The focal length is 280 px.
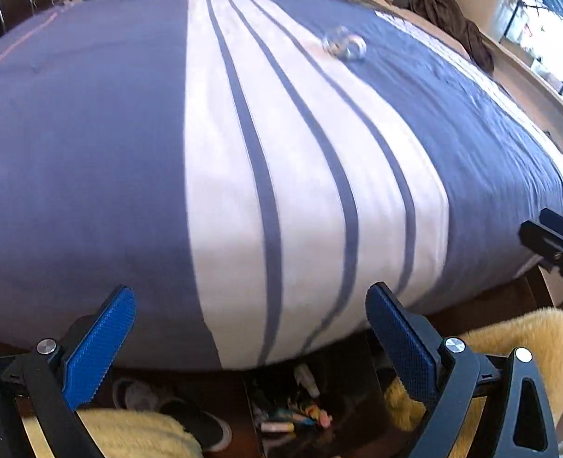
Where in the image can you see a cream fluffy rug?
(141, 450)

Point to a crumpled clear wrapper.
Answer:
(344, 42)

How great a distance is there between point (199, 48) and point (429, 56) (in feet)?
1.808

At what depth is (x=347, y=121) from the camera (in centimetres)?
22.9

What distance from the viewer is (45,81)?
214 mm

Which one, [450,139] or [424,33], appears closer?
[450,139]

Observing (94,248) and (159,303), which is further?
(159,303)

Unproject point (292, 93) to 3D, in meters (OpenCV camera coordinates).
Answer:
(0.012, -0.126, 0.248)

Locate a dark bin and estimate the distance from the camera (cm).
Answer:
(294, 412), 49.3 cm

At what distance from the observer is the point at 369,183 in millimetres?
194

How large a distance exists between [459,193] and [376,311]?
17.4 cm

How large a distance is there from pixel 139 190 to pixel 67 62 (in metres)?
0.279

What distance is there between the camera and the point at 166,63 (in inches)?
10.11

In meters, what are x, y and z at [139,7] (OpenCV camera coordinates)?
(-0.301, -0.487, 0.429)

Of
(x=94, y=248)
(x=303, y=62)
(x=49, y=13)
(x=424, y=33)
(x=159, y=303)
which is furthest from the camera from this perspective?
(x=424, y=33)

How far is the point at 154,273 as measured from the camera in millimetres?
155

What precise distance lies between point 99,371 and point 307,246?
134 mm

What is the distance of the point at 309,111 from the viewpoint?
0.231 meters

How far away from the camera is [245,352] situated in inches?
9.93

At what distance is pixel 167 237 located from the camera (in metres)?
0.154
